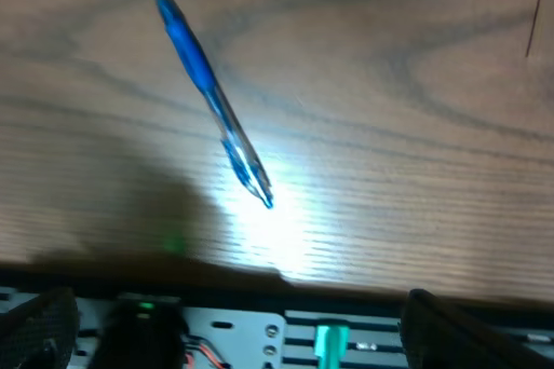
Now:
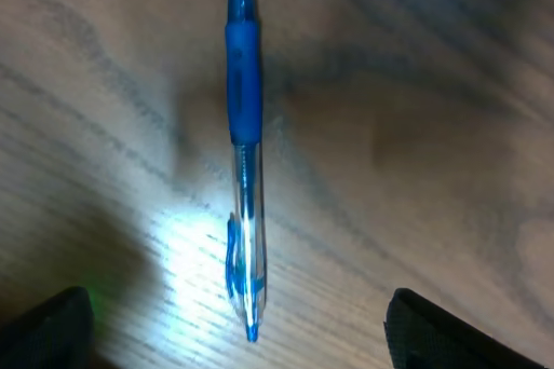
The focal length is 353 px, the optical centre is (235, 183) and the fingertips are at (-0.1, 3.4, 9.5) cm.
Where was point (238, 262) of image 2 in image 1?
[238, 162]
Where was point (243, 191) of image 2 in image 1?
[220, 118]
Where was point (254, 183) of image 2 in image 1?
[224, 111]
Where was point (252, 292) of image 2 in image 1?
[254, 176]
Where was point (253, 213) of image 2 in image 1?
[231, 128]
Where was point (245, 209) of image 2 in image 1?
[226, 128]
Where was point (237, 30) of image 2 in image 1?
[172, 28]
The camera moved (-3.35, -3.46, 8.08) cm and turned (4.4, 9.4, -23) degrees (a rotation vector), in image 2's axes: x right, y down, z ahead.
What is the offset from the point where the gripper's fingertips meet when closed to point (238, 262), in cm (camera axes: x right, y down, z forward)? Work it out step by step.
Same point in image 1: (238, 162)
Lens distortion: small
Corrected for the turn = (238, 162) rotated by (-4.4, -9.4, 23) degrees = (184, 180)
Shift in y = 180 - 262 = -82 px
Pixels from centre = 180 - 183 = -3 px
Depth = (focal length · move down - pixels from centre · move ahead) / shift = (353 · (-3.46) - (-3) · 8.08) / (-82) = (-1221.38 - (-24.24)) / (-82) = -1197.14 / (-82) = 14.6 cm
Right of the camera = (x - centre x) · depth / focal length = (238 - 235) · 14.6 / 353 = 0.1 cm
Down from the camera = (y - centre y) · depth / focal length = (262 - 183) · 14.6 / 353 = 3.3 cm
From the fingertips = (right, down, depth) - fingertips = (0.1, 3.3, 14.6) - (-0.1, 3.4, 9.5) = (0.2, -0.1, 5.1) cm
Is that point where the fingertips would close? no
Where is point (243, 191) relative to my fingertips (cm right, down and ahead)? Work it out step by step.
Same point in image 1: (220, 118)
Lens distortion: small
Corrected for the turn = (220, 118) rotated by (-4.4, -9.4, 23) degrees = (185, 132)
Shift in y = 132 - 191 = -59 px
Pixels from centre = 132 - 183 = -51 px
Depth = (focal length · move down - pixels from centre · move ahead) / shift = (353 · (-3.46) - (-51) · 8.08) / (-59) = (-1221.38 - (-412.08)) / (-59) = -809.3 / (-59) = 13.7 cm
Right of the camera = (x - centre x) · depth / focal length = (243 - 235) · 13.7 / 353 = 0.3 cm
Down from the camera = (y - centre y) · depth / focal length = (191 - 183) · 13.7 / 353 = 0.3 cm
From the fingertips = (right, down, depth) - fingertips = (0.3, 0.3, 13.7) - (-0.1, 3.4, 9.5) = (0.4, -3.1, 4.2) cm
Is that point where the fingertips would close? no
